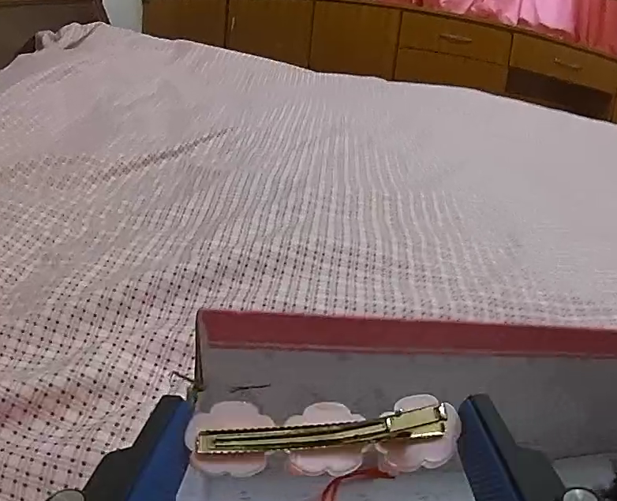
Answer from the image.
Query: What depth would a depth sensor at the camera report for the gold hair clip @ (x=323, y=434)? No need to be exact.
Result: Along the camera's viewing axis, the gold hair clip @ (x=323, y=434) is 10 cm out.
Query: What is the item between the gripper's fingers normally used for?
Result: Holding hair in place
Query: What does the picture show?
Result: A gripper holds a gold clip with pale pink scalloped shapes above an open box, with a checked bedspread and wooden drawers behind.
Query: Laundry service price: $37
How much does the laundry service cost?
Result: The laundry service costs $37.
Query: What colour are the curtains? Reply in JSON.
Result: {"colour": "pink"}
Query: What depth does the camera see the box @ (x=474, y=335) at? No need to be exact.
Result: The picture puts the box @ (x=474, y=335) at a depth of 17 cm.
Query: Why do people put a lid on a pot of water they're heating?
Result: A lid keeps the heat in, so the water boils faster.
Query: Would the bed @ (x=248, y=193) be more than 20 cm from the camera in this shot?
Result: yes
